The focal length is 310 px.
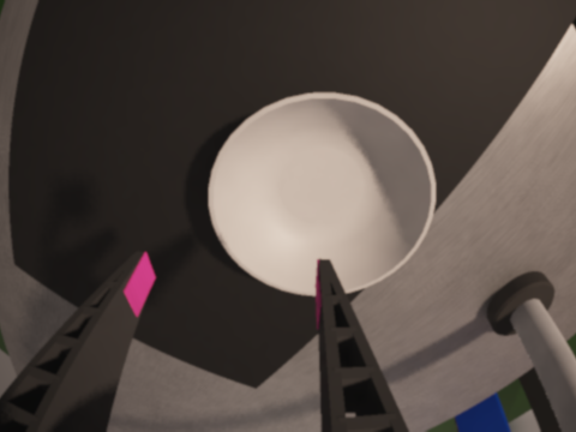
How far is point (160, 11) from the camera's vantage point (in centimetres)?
17.0

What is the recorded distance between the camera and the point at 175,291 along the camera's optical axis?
0.298m

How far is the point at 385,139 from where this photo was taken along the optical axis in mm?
190

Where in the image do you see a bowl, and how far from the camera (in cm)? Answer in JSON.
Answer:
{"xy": [322, 192], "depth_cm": 22.9}

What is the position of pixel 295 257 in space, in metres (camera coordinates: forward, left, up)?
(0.244, -0.006, -0.033)

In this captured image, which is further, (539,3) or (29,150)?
(29,150)

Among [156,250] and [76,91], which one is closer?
[76,91]

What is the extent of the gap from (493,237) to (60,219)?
431mm

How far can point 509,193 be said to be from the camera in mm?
222

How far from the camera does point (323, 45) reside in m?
0.179

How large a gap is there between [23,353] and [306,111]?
0.755 meters

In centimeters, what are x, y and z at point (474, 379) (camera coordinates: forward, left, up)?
(37.9, -29.1, -26.1)

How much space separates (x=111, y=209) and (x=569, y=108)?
42.0 centimetres

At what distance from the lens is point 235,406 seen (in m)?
0.431

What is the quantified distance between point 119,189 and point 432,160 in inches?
10.15

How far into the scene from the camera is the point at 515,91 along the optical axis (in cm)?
17.8

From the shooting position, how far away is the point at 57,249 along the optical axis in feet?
0.935

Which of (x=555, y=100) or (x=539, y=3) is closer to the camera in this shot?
(x=539, y=3)
